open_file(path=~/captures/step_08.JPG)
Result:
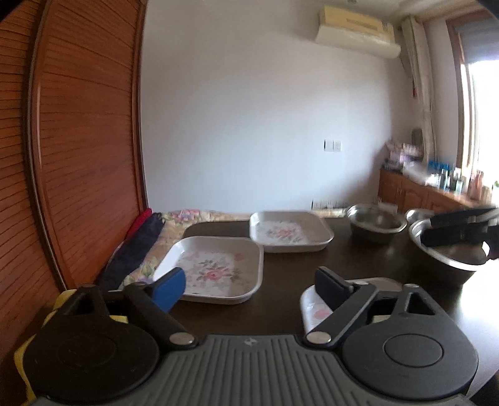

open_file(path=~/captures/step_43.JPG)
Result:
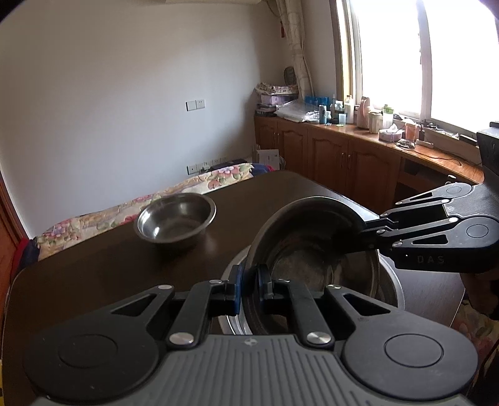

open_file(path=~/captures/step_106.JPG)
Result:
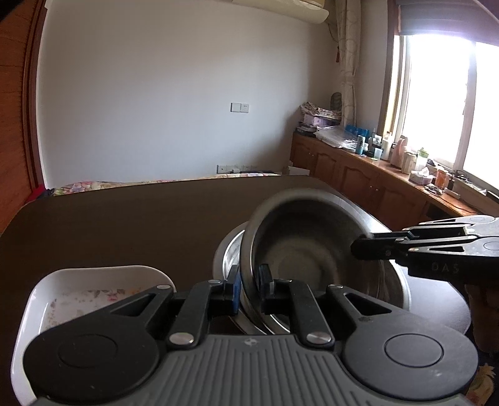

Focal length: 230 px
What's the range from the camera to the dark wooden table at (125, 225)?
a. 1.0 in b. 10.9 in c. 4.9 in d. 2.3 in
b. 10.9 in
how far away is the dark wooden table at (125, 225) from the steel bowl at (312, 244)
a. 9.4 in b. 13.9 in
a. 9.4 in
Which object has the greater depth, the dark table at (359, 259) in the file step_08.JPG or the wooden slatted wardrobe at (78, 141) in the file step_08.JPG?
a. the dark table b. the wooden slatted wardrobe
b. the wooden slatted wardrobe
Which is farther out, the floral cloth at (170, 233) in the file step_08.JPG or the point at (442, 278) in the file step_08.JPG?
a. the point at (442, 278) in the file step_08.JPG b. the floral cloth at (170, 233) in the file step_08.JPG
b. the floral cloth at (170, 233) in the file step_08.JPG
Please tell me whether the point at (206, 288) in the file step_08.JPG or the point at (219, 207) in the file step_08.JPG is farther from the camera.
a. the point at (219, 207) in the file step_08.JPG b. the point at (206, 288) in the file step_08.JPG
a. the point at (219, 207) in the file step_08.JPG
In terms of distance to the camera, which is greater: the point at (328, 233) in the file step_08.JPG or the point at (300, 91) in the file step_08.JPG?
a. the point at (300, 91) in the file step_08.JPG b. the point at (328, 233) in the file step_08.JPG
a. the point at (300, 91) in the file step_08.JPG
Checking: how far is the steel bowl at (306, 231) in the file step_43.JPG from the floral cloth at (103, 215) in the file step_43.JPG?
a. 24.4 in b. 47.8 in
b. 47.8 in
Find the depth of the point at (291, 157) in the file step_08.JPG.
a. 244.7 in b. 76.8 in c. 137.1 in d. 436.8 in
b. 76.8 in
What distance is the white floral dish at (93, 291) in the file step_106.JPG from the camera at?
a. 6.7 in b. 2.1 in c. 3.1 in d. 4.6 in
a. 6.7 in
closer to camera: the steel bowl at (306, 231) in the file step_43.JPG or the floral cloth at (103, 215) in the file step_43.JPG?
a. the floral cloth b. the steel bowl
b. the steel bowl
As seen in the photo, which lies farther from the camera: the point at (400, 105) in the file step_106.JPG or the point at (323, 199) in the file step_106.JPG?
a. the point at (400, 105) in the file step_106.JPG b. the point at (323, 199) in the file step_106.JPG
a. the point at (400, 105) in the file step_106.JPG
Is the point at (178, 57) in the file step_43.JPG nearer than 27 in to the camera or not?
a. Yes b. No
b. No
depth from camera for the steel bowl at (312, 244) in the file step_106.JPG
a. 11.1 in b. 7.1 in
b. 7.1 in
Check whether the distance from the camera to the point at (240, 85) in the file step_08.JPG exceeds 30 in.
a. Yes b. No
a. Yes
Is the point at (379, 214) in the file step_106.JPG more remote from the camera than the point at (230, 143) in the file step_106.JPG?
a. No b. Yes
a. No
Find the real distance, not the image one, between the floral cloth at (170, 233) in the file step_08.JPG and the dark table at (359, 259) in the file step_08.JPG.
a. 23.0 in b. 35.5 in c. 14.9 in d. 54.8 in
b. 35.5 in
